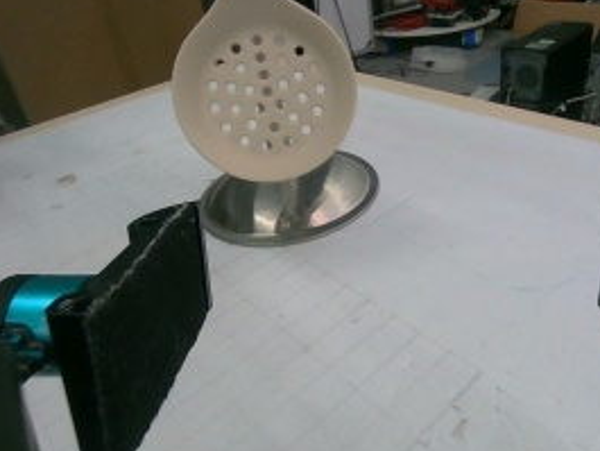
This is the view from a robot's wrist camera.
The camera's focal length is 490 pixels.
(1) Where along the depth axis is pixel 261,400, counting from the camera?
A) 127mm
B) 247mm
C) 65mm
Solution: B
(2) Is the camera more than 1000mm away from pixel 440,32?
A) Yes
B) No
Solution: A
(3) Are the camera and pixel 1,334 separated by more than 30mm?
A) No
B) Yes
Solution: B
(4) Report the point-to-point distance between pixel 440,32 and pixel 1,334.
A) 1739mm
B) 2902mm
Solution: B
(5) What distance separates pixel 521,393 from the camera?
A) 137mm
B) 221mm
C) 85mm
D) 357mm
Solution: B
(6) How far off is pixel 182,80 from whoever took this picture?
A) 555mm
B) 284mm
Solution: B
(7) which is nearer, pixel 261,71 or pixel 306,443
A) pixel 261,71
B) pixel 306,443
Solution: B
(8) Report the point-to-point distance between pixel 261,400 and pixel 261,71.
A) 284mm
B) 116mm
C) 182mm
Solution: C
